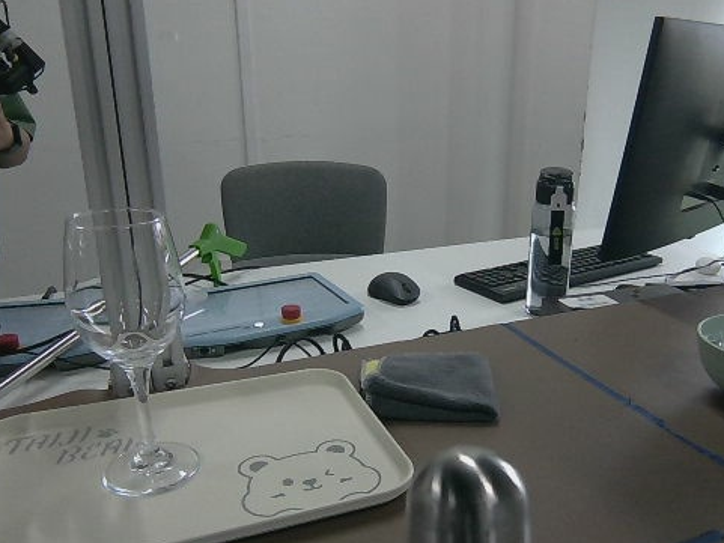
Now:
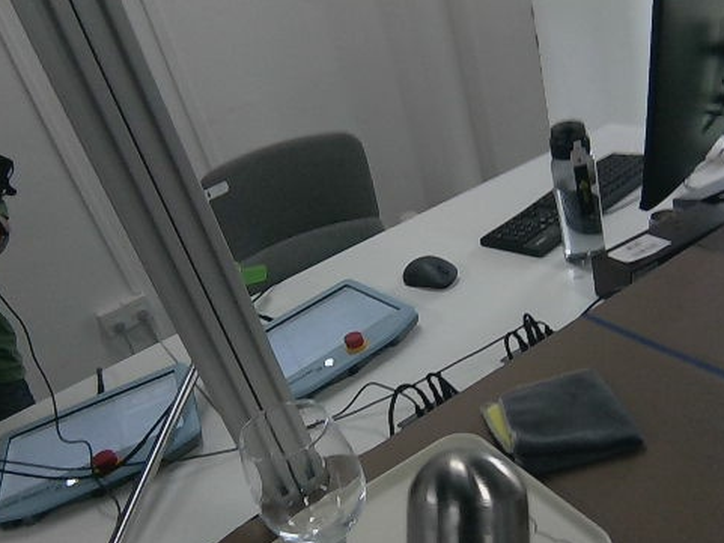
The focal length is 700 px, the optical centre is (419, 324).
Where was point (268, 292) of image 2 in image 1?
[240, 272]
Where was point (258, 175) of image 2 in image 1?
[280, 183]
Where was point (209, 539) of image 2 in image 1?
hidden
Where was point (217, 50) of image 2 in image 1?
[290, 81]
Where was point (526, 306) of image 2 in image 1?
hidden
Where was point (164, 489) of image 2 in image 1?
[50, 387]
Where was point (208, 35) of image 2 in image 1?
[286, 65]
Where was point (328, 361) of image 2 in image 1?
[258, 324]
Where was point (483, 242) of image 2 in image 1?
[457, 280]
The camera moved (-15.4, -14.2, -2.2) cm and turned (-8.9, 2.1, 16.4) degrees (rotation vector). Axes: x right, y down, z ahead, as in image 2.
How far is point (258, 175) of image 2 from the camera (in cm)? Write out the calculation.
Match in image 1: (280, 183)
Lens distortion: small
Corrected for the turn = (280, 183) rotated by (8.9, -2.1, -16.4) degrees = (195, 117)
Shift in x = 195 - 258 = -63 px
Pixels from centre = 195 - 419 = -224 px
Depth = (focal length · move right - pixels from centre · move ahead) / shift = (700 · (-15.4) - (-224) · (-2.2)) / (-63) = (-10780 - 492.8) / (-63) = -11272.8 / (-63) = 178.9 cm
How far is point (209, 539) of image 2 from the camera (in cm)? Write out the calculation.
Match in image 1: hidden, so can't triangulate
Depth ≈ 82.1 cm
